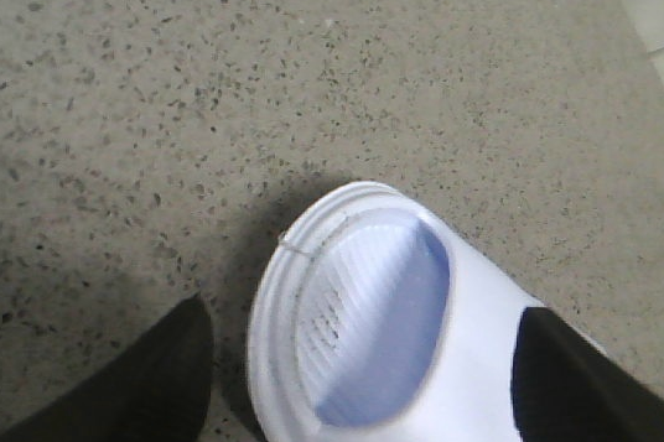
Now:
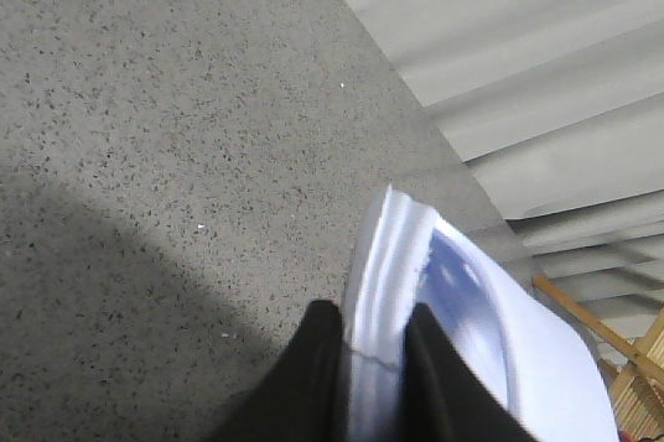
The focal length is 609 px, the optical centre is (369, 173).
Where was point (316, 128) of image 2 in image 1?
[651, 272]
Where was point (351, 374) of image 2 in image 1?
moved
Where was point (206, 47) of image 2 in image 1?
[565, 178]
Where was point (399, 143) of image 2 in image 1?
out of view
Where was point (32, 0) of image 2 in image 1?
[440, 132]
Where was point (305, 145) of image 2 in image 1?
[640, 294]
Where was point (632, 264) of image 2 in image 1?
out of view
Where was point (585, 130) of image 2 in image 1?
out of view
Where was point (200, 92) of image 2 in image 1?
[557, 230]
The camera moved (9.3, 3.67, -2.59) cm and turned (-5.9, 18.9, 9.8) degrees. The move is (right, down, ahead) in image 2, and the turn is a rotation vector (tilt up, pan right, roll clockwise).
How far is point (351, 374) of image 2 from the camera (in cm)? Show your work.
Same point in image 1: it moved, so can't triangulate
Depth ≈ 9.6 cm
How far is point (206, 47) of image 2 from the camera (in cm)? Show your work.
Same point in image 1: (565, 178)
Lens distortion: small
With the camera's turn undone = (565, 178) rotated by (5.9, -18.9, -9.8) degrees = (352, 101)
Parallax in x = 352 − 206 = 146 px
Pixels from centre = 352 − 369 = -17 px
Depth = (focal length × move right − pixels from centre × move ahead) / parallax = (609 × 9.3 − (-17) × (-2.59)) / 146 = (5663.7 − 44.03) / 146 = 5619.67 / 146 = 38.5 cm
